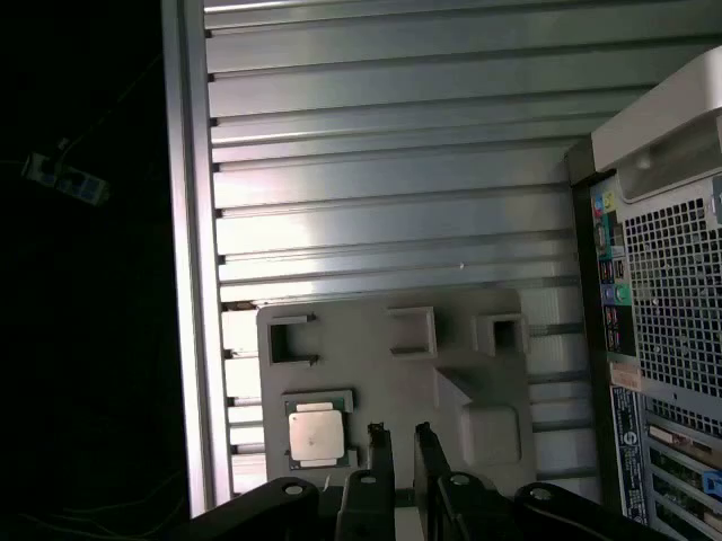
**Question:** Straight-line distance, the grey fixture plate at <361, 382> to the cpu at <315, 434>? I need it in centimeters. Just the number.
**Answer:** 5.4

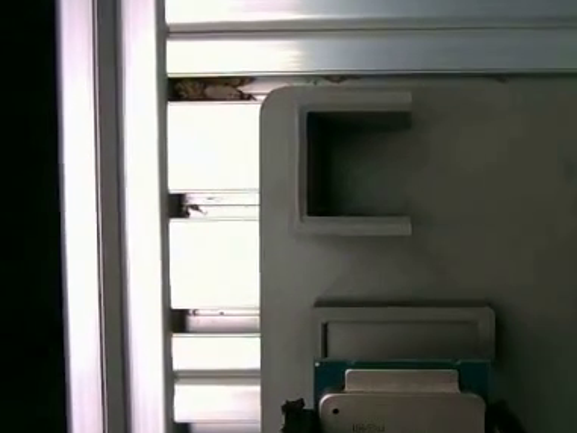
**Question:** Straight-line distance, the grey fixture plate at <561, 288> to point <352, 421>? I need it in centimeters. Just the number.
**Answer:** 8.7

